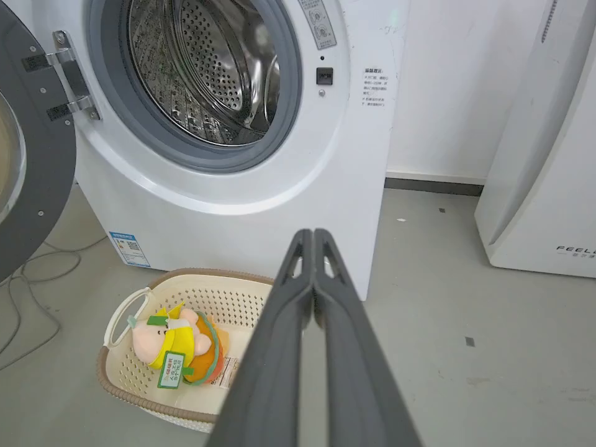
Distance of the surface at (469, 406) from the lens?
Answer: About 51.8 cm
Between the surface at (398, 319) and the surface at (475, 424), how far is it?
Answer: About 22.6 cm
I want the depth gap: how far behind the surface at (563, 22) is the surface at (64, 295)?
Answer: About 29.4 cm
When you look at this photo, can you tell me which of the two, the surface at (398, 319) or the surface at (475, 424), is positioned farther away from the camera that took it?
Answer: The surface at (398, 319)
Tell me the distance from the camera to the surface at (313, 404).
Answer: About 53.8 cm
